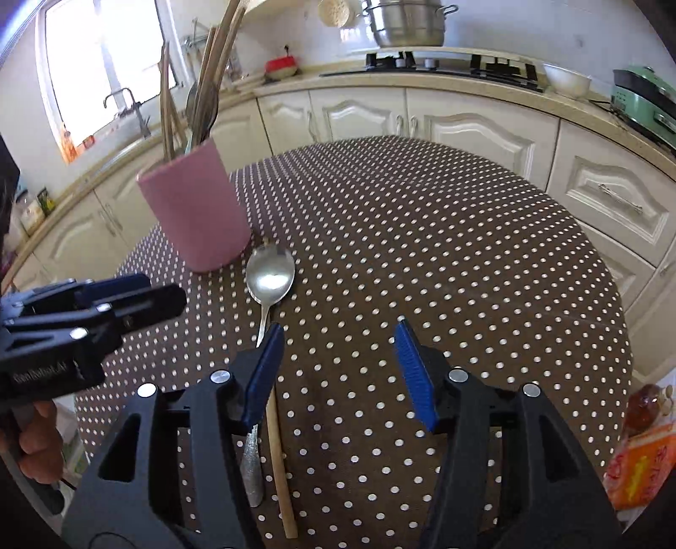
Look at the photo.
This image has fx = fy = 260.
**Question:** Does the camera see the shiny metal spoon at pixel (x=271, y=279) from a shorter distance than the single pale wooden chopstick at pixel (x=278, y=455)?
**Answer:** No

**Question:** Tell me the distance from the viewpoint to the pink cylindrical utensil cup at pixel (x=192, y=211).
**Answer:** 18.9 centimetres

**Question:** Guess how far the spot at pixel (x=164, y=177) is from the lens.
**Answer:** 15.9 centimetres

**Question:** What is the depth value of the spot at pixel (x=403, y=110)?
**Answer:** 60.8 centimetres

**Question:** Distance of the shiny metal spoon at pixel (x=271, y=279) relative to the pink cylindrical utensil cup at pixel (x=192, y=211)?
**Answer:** 8.9 centimetres

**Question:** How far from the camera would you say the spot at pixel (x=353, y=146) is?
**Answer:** 38.2 centimetres

